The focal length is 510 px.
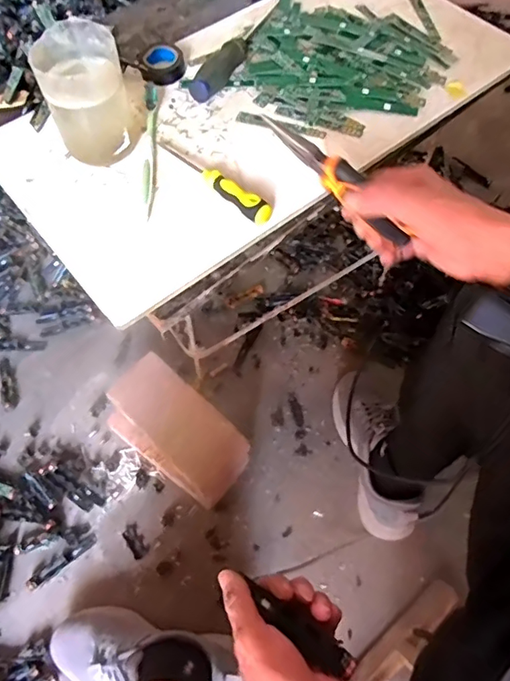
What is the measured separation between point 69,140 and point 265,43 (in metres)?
0.267

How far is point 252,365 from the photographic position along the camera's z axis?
90.5 centimetres

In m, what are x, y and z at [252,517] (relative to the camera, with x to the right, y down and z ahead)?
(-0.004, 0.271, 0.777)

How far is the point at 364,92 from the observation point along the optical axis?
557 mm

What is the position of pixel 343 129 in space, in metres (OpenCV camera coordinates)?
(0.095, -0.227, 0.545)

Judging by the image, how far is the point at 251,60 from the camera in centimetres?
58.6

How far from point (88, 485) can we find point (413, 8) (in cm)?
80.3

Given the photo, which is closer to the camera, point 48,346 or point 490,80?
point 490,80

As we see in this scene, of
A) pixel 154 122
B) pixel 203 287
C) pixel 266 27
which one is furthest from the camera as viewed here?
pixel 266 27

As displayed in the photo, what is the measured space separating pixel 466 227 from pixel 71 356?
0.720 metres

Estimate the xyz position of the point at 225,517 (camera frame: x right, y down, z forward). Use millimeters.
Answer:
(-45, 274, 785)

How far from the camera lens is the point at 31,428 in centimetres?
83.4

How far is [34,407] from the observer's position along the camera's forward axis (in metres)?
0.854

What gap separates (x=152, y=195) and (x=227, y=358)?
0.452m

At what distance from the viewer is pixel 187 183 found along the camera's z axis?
1.654ft

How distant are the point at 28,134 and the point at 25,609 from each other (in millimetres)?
627

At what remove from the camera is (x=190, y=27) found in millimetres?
639

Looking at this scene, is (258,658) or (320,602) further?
(320,602)

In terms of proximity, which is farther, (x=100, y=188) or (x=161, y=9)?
(x=161, y=9)

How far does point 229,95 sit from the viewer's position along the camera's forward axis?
1.869 ft

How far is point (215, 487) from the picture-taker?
2.462ft

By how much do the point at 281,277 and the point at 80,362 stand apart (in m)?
0.403

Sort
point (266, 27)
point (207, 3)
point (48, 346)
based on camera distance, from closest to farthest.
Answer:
point (266, 27) < point (207, 3) < point (48, 346)
